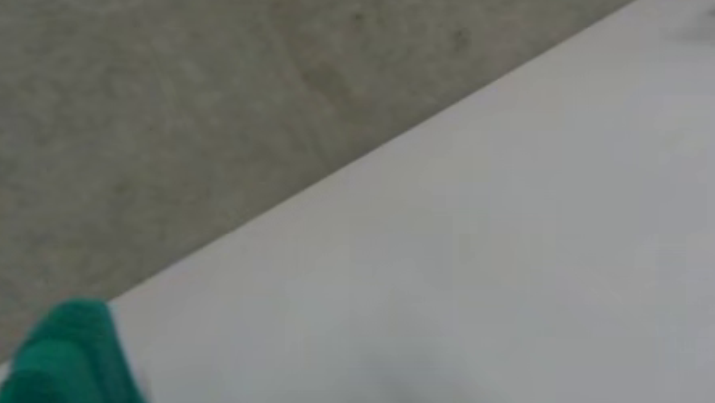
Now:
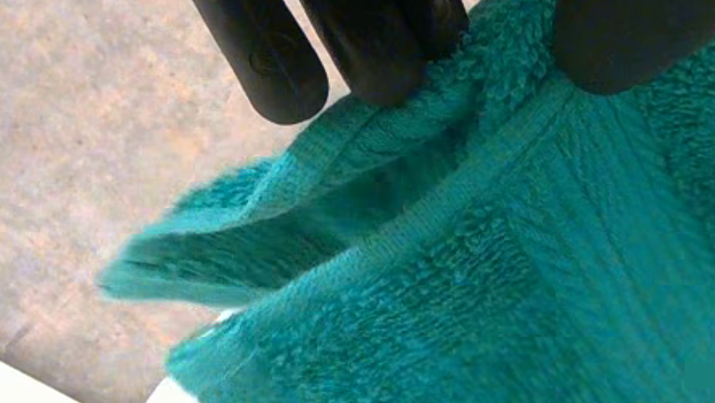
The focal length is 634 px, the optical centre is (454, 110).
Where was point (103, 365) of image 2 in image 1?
out of view
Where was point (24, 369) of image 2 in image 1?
out of view
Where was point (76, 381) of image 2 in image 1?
out of view
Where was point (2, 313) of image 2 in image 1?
out of view
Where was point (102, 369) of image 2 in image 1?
out of view
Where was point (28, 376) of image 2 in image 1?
out of view
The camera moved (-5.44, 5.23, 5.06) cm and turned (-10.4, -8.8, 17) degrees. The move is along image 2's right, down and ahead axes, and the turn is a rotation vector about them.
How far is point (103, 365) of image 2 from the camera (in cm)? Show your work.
Same point in image 1: out of view, so can't triangulate
Depth by eye ≈ 62.7 cm
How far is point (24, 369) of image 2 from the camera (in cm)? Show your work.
Same point in image 1: out of view, so can't triangulate
Depth by eye ≈ 59.8 cm
